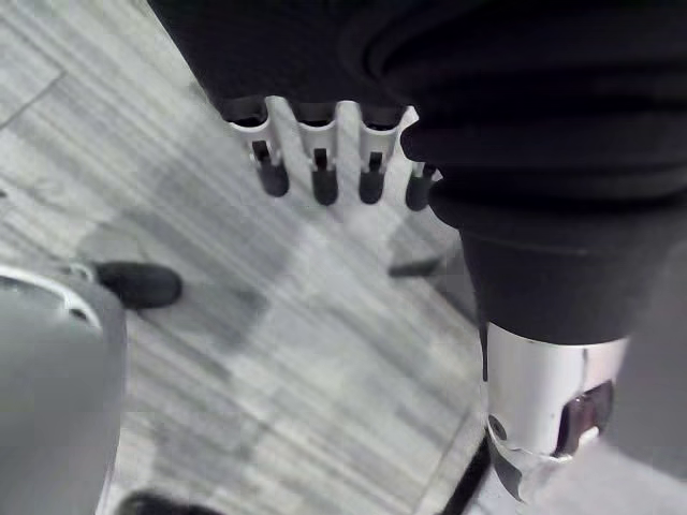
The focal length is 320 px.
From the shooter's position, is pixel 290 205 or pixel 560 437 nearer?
pixel 560 437

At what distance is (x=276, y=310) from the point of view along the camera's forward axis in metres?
0.569

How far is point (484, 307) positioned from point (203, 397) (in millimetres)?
576

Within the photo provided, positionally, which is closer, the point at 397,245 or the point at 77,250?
the point at 77,250

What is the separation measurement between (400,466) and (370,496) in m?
0.079

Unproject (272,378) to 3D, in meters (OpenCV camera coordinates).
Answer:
(-0.145, 0.195, 0.565)

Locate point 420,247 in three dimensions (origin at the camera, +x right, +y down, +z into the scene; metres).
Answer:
(0.136, -0.041, 0.670)

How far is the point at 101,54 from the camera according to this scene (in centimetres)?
48.6

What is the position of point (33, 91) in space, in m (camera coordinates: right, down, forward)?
(-0.463, -0.252, 0.456)

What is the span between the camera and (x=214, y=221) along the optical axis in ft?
1.760

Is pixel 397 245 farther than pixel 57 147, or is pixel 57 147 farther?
pixel 397 245

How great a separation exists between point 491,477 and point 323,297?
0.507 metres

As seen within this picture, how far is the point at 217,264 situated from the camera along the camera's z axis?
53.7cm

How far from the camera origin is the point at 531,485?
4.06 inches

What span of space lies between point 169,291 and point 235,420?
0.241 m

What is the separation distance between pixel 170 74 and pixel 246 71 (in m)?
0.597

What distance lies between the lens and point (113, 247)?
1.596ft

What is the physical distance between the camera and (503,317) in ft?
0.200

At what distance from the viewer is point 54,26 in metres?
0.464

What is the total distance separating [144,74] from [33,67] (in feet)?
0.473

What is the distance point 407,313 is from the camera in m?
0.655
